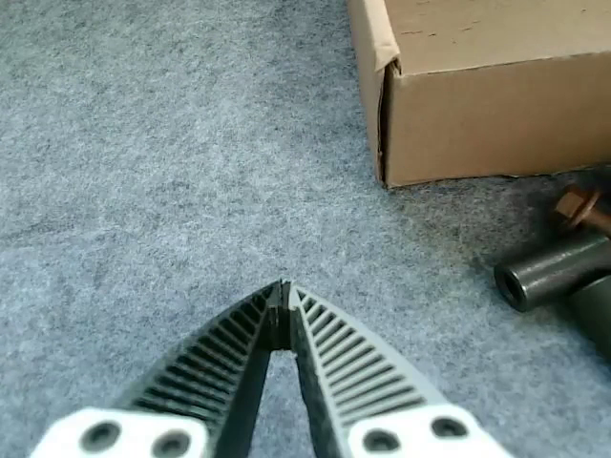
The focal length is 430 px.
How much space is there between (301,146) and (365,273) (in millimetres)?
65

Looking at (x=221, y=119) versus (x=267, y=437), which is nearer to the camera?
(x=267, y=437)

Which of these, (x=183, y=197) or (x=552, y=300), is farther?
(x=183, y=197)

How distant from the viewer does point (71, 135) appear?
0.701ft

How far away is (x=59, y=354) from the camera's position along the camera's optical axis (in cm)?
16.4

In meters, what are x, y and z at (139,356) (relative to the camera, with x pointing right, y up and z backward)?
(-0.061, -0.047, -0.159)

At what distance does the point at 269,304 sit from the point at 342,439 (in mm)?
48

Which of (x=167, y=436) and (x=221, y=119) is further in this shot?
(x=221, y=119)

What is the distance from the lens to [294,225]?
0.566ft

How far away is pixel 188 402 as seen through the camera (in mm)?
83

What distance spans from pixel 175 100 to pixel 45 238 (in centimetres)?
8.7

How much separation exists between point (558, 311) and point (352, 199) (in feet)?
0.269

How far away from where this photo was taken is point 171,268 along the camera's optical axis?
0.172 meters

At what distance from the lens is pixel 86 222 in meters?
0.189

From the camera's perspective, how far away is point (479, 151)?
0.152 metres

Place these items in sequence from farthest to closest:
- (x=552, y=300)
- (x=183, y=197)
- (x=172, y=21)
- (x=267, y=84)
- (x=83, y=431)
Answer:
(x=172, y=21) > (x=267, y=84) > (x=183, y=197) > (x=552, y=300) > (x=83, y=431)

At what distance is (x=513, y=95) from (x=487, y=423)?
100 mm

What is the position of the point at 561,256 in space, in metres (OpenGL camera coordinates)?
(0.082, -0.009, -0.139)

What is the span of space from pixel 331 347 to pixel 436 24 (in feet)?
0.549

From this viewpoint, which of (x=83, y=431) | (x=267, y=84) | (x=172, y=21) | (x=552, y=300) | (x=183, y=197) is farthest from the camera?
(x=172, y=21)

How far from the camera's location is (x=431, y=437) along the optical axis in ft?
0.235

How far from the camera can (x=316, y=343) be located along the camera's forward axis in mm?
101

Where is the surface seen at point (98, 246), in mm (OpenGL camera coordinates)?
(-87, -8, -182)
